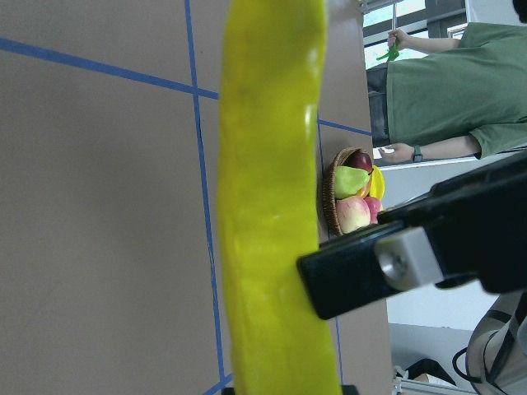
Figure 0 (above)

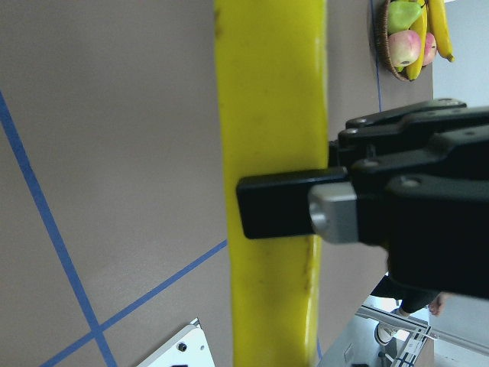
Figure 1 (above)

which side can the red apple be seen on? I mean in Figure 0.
right

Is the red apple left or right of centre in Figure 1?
right

